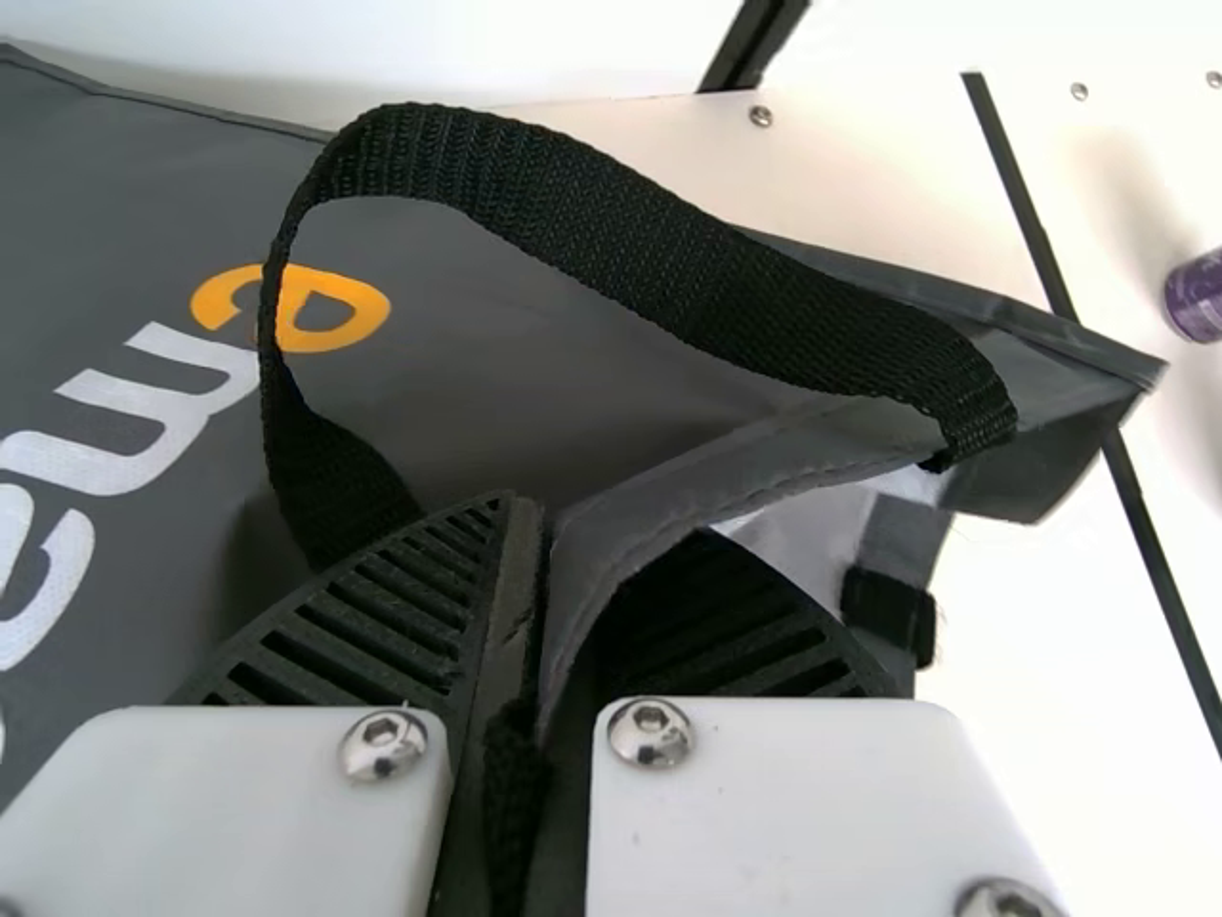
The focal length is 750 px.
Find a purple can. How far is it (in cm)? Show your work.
Location: (1194, 285)
Endpoints: (1193, 260), (1193, 339)
Size in the image = 339 - 260 = 79 px
True size ~ 5.0 cm
Distance = focal length * true size / size in the image = 750 * 5.0 / 79 = 47.5 cm
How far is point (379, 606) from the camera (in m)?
0.093
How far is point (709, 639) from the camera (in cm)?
9.0
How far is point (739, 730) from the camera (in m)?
0.070
